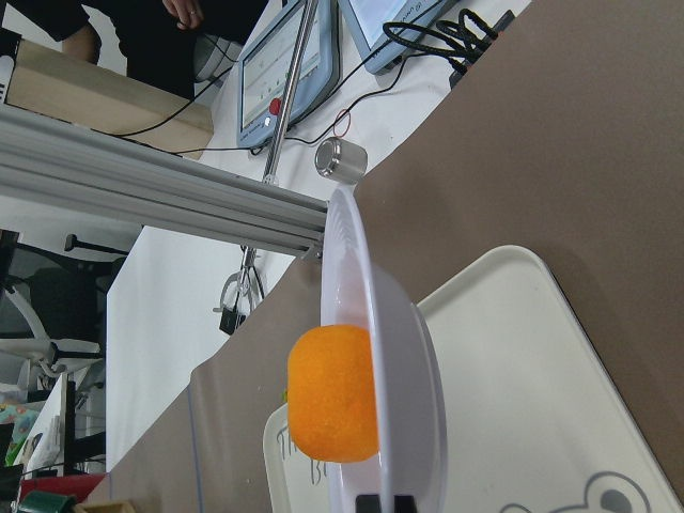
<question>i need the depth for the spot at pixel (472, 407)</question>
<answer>36.3 centimetres</answer>
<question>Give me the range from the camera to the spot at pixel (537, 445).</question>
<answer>32.0 centimetres</answer>
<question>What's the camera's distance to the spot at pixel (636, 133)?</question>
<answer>30.7 centimetres</answer>
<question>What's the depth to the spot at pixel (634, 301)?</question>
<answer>29.2 centimetres</answer>
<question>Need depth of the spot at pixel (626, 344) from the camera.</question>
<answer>29.1 centimetres</answer>
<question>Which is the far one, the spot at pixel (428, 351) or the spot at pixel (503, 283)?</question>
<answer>The spot at pixel (503, 283)</answer>
